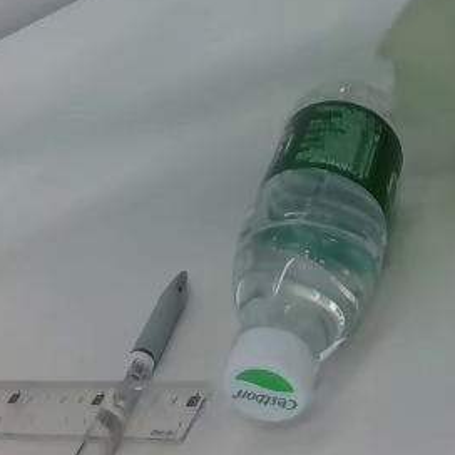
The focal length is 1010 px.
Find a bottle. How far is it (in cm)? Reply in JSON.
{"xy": [308, 263], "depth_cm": 39.5}
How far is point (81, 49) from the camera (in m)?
0.81
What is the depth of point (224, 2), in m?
0.79
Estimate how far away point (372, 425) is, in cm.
37.2
